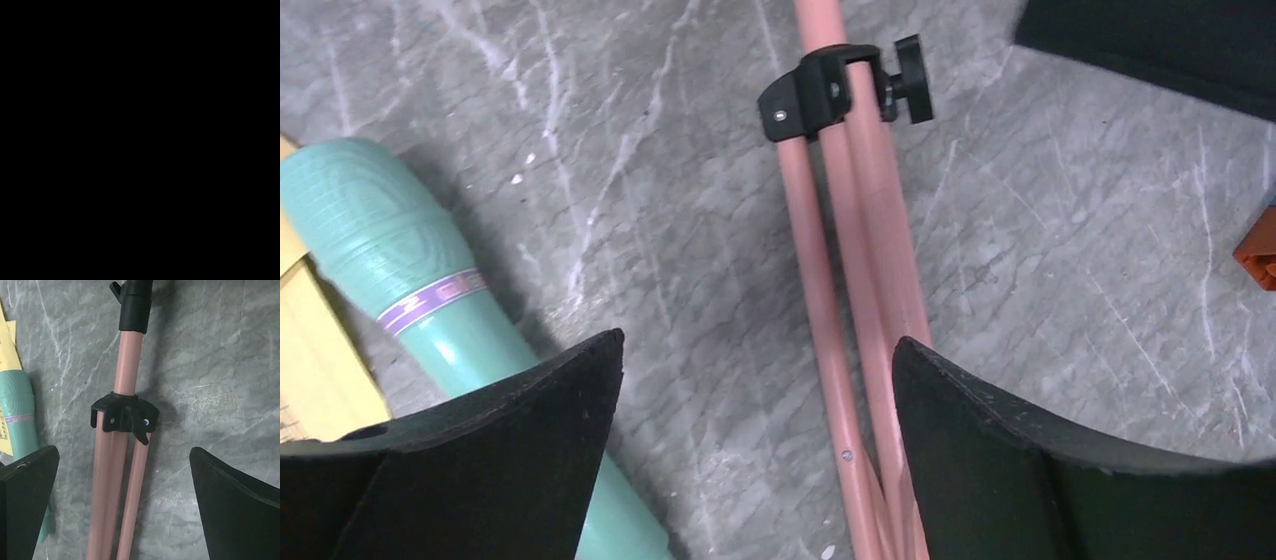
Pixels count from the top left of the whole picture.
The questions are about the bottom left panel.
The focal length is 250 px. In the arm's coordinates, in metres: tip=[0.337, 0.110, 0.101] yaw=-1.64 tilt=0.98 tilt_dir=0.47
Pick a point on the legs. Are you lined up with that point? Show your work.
Legs: at (104, 490)
Spot straight below the gripper: (191, 433)
Error right in the image ≈ -0.065 m
Error up in the image ≈ -0.054 m
Image right, in the arm's axes = (cos(yaw), sin(yaw)) = (cos(-1.64), sin(-1.64)) = (-0.069, -0.998)
Image up, in the arm's axes = (-sin(yaw), cos(yaw)) = (0.998, -0.069)
Move = error right * image right + error up * image up = -0.065 * (-0.069, -0.998) + (-0.054) * (0.998, -0.069) = (-0.049, 0.069) m
Goal = tip + move = (0.337, 0.110) + (-0.049, 0.069) = (0.288, 0.179) m
Length of the move = sqrt((-0.049)^2 + 0.069^2) = 0.085 m
Lined up (within 0.02 m)? 0.085 >= 0.02, so no
